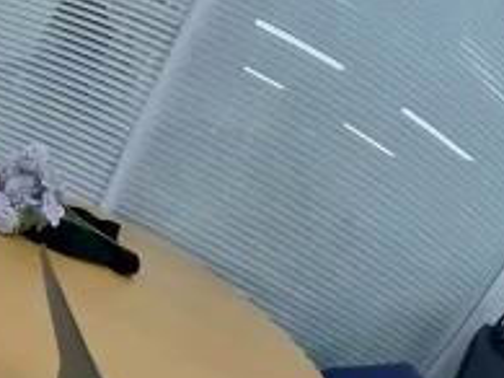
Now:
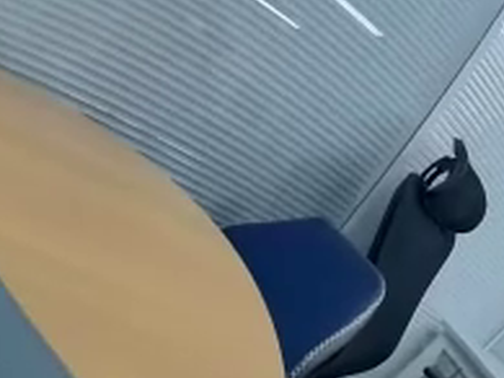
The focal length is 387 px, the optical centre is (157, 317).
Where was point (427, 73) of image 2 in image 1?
[499, 231]
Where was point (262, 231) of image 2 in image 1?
[356, 374]
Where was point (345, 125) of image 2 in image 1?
[428, 281]
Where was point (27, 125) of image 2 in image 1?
[192, 297]
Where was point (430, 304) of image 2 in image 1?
out of view
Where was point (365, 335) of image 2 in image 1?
out of view
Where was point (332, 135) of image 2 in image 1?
[417, 290]
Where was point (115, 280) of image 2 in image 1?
out of view
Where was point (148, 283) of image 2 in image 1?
out of view
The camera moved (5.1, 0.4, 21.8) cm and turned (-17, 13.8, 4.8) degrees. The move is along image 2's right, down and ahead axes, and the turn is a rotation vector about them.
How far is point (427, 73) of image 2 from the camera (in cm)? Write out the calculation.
Same point in image 1: (499, 231)
Lens distortion: too large to triangulate
Depth by eye ≈ 75.9 cm
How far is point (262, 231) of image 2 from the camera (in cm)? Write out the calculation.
Same point in image 1: (356, 374)
Lens distortion: too large to triangulate
Depth by eye ≈ 80.8 cm
